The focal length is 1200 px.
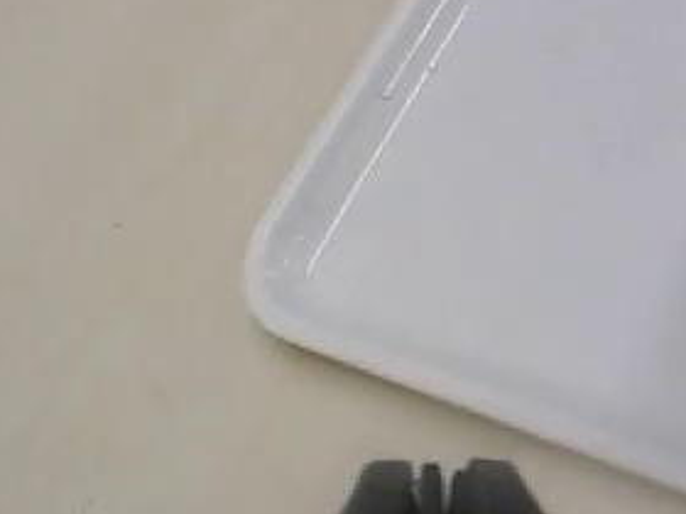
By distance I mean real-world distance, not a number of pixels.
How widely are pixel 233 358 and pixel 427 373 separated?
0.210ft

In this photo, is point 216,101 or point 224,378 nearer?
point 224,378

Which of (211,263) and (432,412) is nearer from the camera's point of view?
(432,412)

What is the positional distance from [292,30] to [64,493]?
0.170 metres

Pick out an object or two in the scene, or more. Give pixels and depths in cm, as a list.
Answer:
- tray (559,216): 32.9 cm

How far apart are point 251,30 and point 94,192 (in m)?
0.077

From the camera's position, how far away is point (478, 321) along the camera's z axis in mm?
321

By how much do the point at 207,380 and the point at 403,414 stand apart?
0.212 ft

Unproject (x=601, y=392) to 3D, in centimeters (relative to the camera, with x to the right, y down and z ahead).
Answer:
(6.4, 3.4, 29.5)

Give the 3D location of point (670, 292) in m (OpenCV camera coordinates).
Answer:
(0.084, 0.009, 0.303)

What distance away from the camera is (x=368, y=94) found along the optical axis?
1.234 feet

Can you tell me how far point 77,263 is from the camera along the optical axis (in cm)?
39.8

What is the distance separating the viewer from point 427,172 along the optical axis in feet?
1.168

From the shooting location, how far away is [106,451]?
352 millimetres

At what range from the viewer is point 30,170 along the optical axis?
431 mm

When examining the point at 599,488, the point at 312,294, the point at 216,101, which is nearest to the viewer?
the point at 599,488

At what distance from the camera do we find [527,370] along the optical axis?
12.08 inches

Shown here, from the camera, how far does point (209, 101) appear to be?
414 mm
